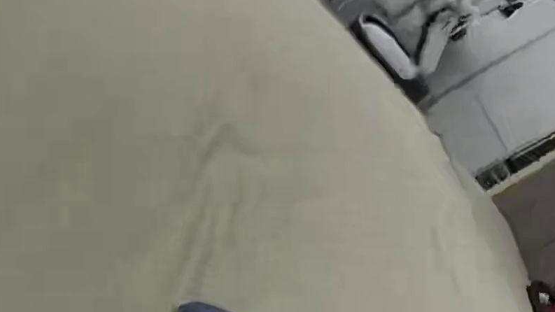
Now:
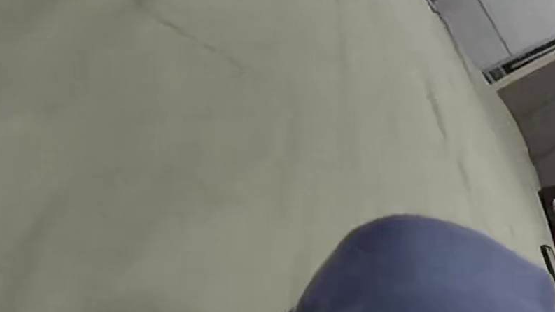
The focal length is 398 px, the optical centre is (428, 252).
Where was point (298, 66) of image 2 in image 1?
[354, 242]
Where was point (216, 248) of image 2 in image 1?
out of view
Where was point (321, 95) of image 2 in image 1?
[366, 258]
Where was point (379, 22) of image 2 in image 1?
[393, 179]
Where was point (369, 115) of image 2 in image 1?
[391, 263]
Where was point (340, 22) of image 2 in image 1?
[370, 195]
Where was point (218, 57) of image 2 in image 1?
[321, 250]
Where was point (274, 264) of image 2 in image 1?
out of view
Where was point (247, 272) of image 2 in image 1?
out of view
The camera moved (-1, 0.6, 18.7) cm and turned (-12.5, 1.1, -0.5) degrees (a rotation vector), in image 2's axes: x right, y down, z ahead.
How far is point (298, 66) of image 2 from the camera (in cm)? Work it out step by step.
Match in image 1: (354, 242)
Lens distortion: too large to triangulate
Estimated depth: about 19.4 cm
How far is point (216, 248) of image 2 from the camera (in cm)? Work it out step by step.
Match in image 1: out of view, so can't triangulate
Estimated depth: about 10.9 cm
